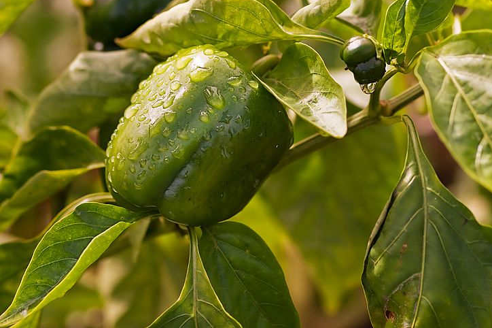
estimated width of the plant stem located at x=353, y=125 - 0.6 centimetres
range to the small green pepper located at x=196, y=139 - 36.8 centimetres
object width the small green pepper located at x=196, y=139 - 6.6 centimetres
